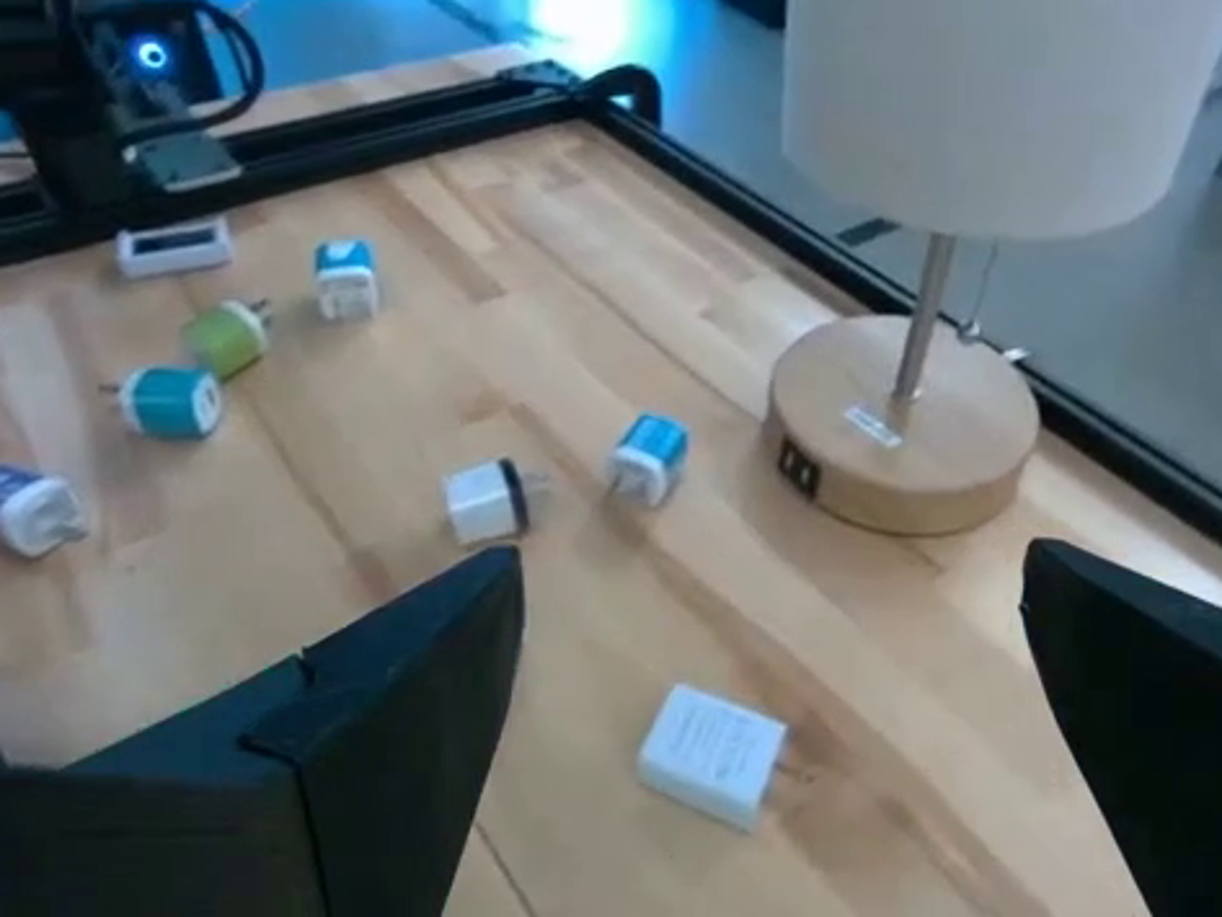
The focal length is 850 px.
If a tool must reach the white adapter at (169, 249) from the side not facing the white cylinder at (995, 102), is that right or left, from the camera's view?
Left
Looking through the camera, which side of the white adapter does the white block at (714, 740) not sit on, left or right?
Left
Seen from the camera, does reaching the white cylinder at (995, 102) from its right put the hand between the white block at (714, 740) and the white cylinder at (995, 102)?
No
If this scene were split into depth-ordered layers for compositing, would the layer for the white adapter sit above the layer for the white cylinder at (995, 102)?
No
